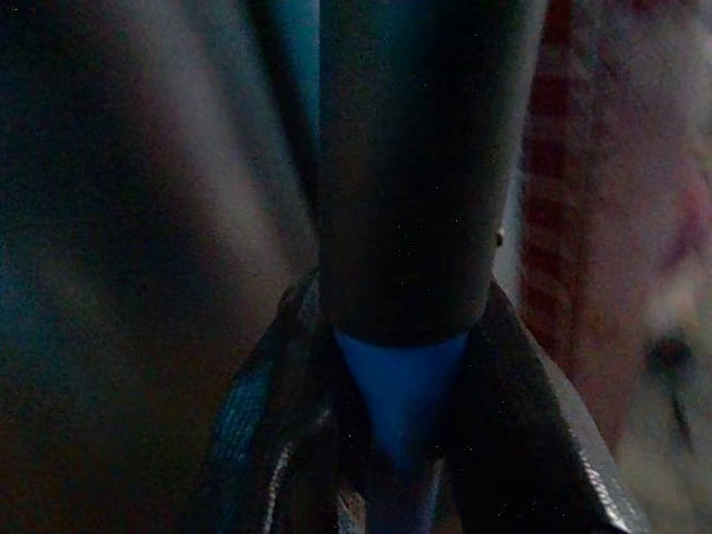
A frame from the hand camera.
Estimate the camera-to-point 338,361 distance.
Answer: Roughly 0.063 m from the viewpoint.
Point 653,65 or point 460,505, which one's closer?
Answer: Point 460,505.
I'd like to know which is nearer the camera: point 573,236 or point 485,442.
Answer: Point 485,442 is nearer.
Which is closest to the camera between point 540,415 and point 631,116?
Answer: The closer one is point 540,415.
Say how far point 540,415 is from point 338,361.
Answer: Roughly 0.027 m in a straight line.
